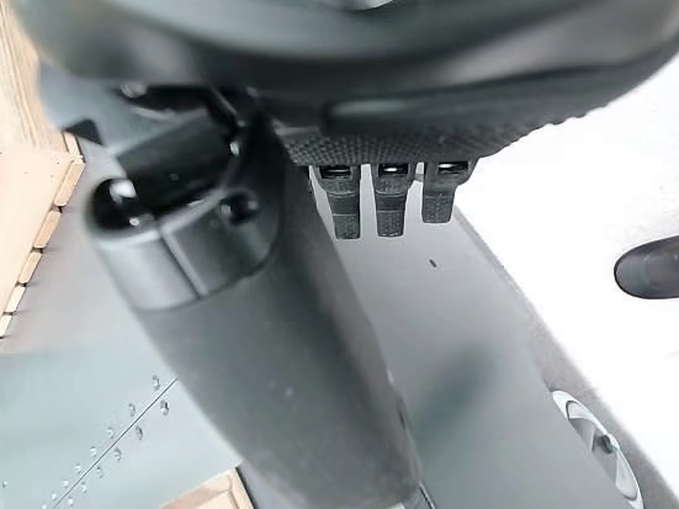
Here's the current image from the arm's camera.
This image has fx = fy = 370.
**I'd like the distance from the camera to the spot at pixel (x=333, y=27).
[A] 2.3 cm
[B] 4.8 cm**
B

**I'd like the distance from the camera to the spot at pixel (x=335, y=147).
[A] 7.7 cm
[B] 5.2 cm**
A

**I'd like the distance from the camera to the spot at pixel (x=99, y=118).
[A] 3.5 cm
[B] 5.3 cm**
B

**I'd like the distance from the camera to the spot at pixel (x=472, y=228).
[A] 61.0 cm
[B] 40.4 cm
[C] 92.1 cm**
A

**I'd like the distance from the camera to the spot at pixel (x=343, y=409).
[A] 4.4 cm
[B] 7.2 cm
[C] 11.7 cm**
B

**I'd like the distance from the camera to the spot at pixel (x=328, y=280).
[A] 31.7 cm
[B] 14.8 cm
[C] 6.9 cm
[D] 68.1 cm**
C

